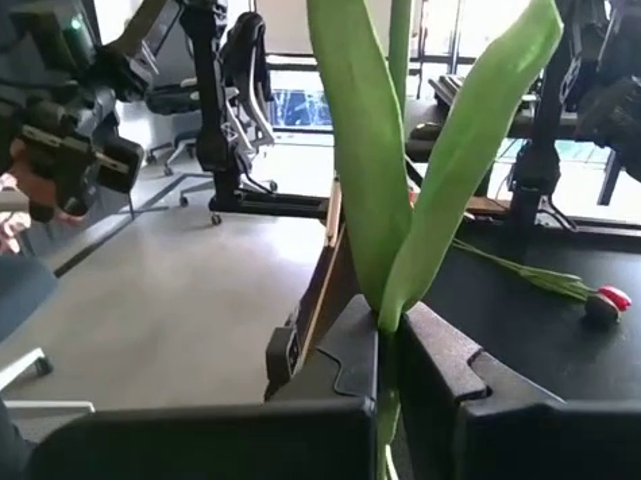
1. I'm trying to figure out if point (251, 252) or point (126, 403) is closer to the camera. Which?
point (126, 403)
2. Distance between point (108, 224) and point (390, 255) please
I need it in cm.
306 cm
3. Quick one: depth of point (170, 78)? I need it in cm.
347 cm
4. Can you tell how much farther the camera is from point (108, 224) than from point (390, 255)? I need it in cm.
275 cm
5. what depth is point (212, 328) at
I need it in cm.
195 cm
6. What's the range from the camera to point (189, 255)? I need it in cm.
252 cm
